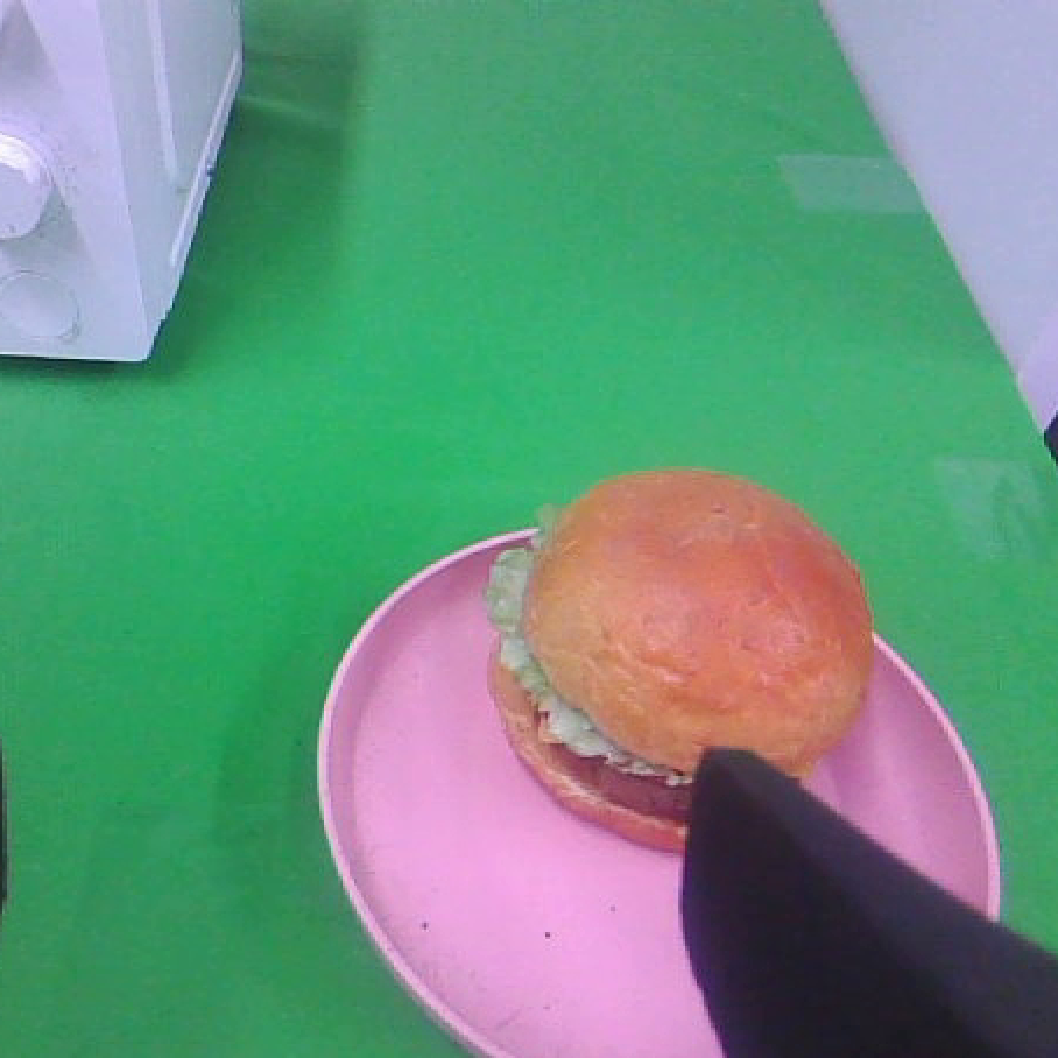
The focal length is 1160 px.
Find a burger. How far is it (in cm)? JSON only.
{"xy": [679, 618], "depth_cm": 33.8}
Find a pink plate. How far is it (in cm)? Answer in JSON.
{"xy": [525, 921], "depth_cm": 36.7}
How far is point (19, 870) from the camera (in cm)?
37.8
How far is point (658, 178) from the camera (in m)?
0.654
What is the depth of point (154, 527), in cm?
47.7
